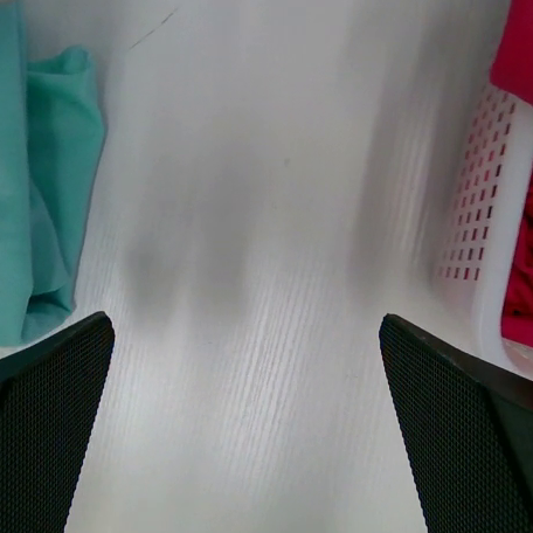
the basket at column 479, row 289 horizontal side vs hand: right
tool tip to the basket along axis (centimetres): 3.7
